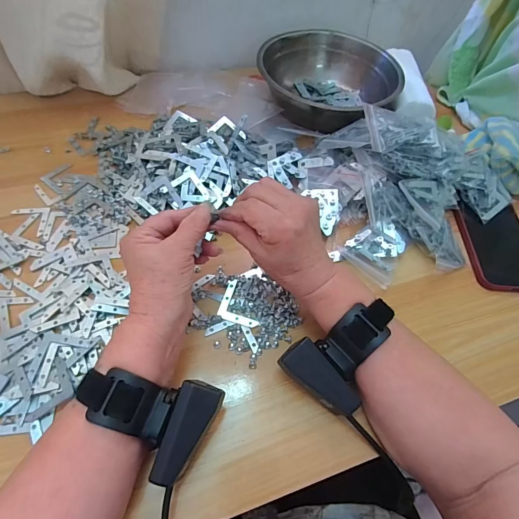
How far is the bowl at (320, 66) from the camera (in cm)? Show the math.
Edge pixels: (261, 76), (404, 76)
Actual size ~ 21.9 cm
Size in the image = 404 - 261 = 143 px
Focal length ~ 340 px
Depth = focal length * actual size / size in the image = 340 * 21.9 / 143 = 52.1 cm
